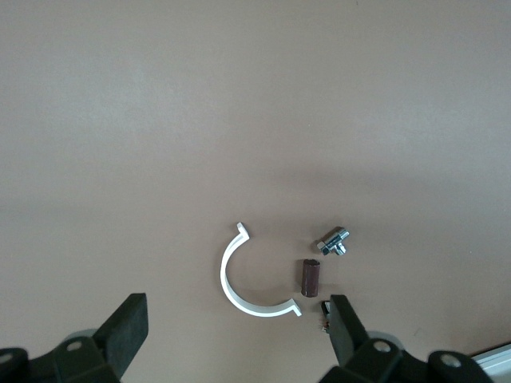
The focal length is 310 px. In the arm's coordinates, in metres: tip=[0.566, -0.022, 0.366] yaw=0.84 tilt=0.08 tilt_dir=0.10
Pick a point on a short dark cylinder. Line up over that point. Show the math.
Short dark cylinder: pixel (311, 265)
Spot straight below the gripper: (239, 200)
Error right in the image ≈ 0.123 m
Error up in the image ≈ -0.116 m
Image right, in the arm's axes = (cos(yaw), sin(yaw)) = (cos(0.84), sin(0.84)) = (0.667, 0.745)
Image up, in the arm's axes = (-sin(yaw), cos(yaw)) = (-0.745, 0.667)
Move = error right × image right + error up × image up = 0.123 × (0.667, 0.745) + (-0.116) × (-0.745, 0.667) = (0.168, 0.014) m
New position = tip + move = (0.566, -0.022) + (0.168, 0.014) = (0.734, -0.008) m
Length of the move = √(0.168² + 0.014²) = 0.169 m
Lined up before moving (within 0.02 m)? 0.169 ≥ 0.02, so no
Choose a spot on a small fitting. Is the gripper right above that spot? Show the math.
Small fitting: pixel (330, 245)
Spot straight below the gripper: (239, 200)
Error right in the image ≈ 0.156 m
Error up in the image ≈ -0.081 m
Image right, in the arm's axes = (cos(yaw), sin(yaw)) = (cos(0.84), sin(0.84)) = (0.667, 0.745)
Image up, in the arm's axes = (-sin(yaw), cos(yaw)) = (-0.745, 0.667)
Move = error right × image right + error up × image up = 0.156 × (0.667, 0.745) + (-0.081) × (-0.745, 0.667) = (0.164, 0.062) m
New position = tip + move = (0.566, -0.022) + (0.164, 0.062) = (0.730, 0.040) m
Length of the move = √(0.164² + 0.062²) = 0.175 m
Lined up (within 0.02 m)? 0.175 ≥ 0.02, so no
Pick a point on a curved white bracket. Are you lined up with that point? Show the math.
Curved white bracket: pixel (267, 311)
Spot straight below the gripper: (239, 200)
Error right in the image ≈ 0.044 m
Error up in the image ≈ -0.200 m
Image right, in the arm's axes = (cos(yaw), sin(yaw)) = (cos(0.84), sin(0.84)) = (0.667, 0.745)
Image up, in the arm's axes = (-sin(yaw), cos(yaw)) = (-0.745, 0.667)
Move = error right × image right + error up × image up = 0.044 × (0.667, 0.745) + (-0.200) × (-0.745, 0.667) = (0.178, -0.101) m
New position = tip + move = (0.566, -0.022) + (0.178, -0.101) = (0.744, -0.123) m
Length of the move = √(0.178² + (-0.101)²) = 0.205 m
Lined up (within 0.02 m)? 0.205 ≥ 0.02, so no
